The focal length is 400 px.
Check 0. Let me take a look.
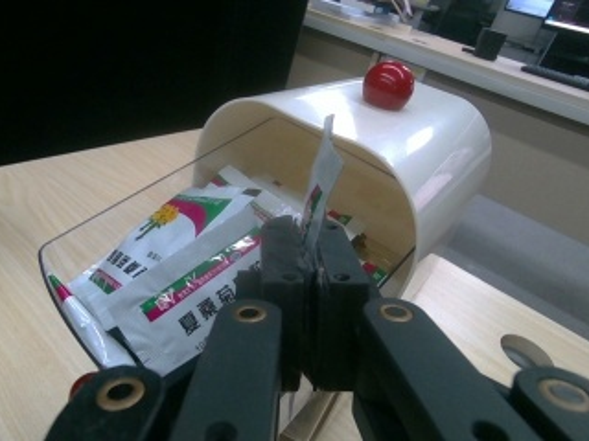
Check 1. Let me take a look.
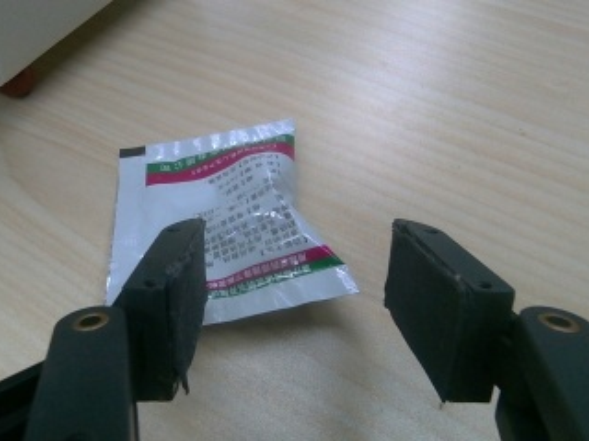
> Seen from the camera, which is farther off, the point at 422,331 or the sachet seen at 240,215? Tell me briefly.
Looks like the sachet seen at 240,215.
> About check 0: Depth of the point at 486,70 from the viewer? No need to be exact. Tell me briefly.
Looks like 1.4 metres.
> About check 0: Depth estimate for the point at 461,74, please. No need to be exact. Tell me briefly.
About 1.4 metres from the camera.
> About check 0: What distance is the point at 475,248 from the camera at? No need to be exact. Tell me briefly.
Around 1.8 metres.
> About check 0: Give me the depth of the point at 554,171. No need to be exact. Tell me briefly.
1.4 metres.
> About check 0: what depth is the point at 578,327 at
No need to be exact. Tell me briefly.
Its depth is about 1.5 metres.
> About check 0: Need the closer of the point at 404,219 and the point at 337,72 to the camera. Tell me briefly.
Pretty sure it's the point at 404,219.
